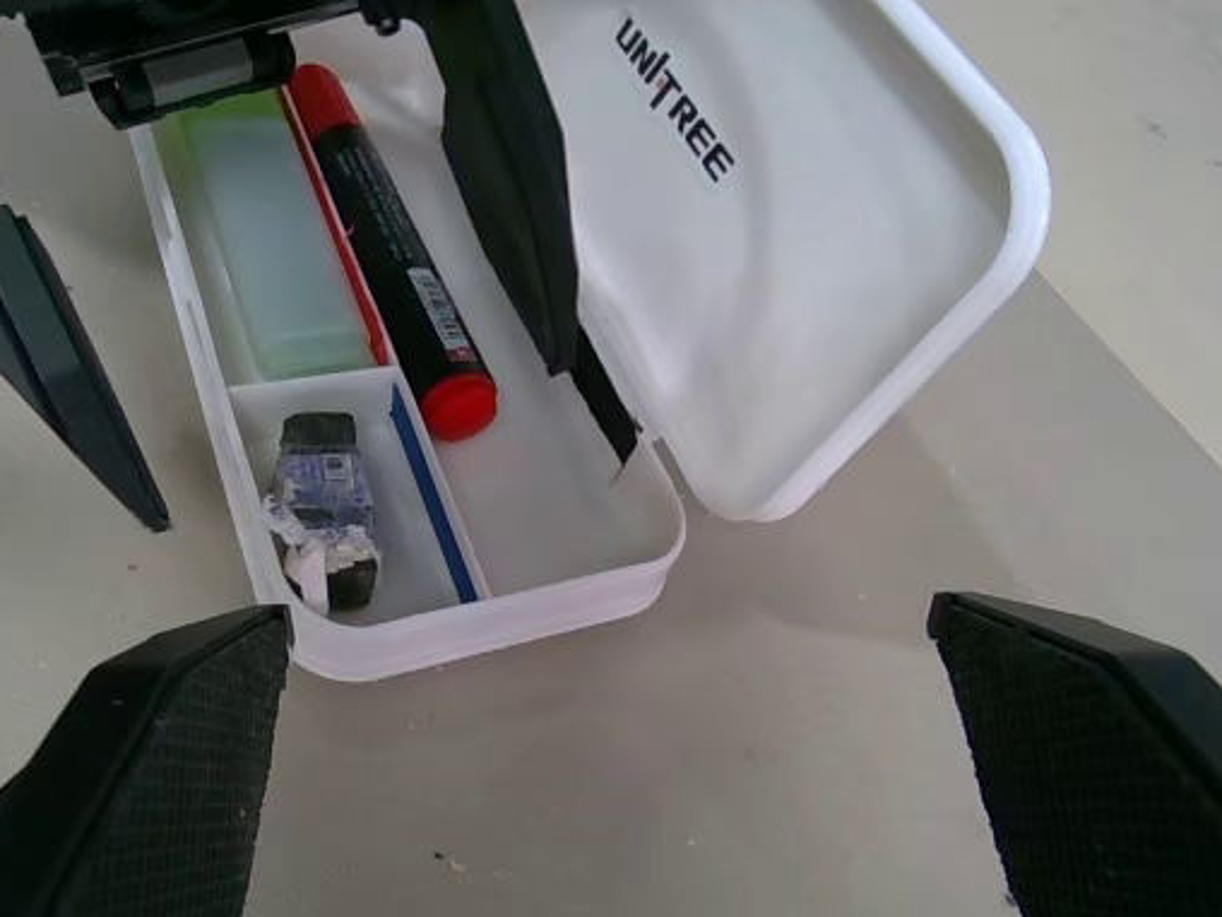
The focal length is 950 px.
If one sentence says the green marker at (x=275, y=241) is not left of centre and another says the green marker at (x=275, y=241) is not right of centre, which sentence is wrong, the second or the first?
the first

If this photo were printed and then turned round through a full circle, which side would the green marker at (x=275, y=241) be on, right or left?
left

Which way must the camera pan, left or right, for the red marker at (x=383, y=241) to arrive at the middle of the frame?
left

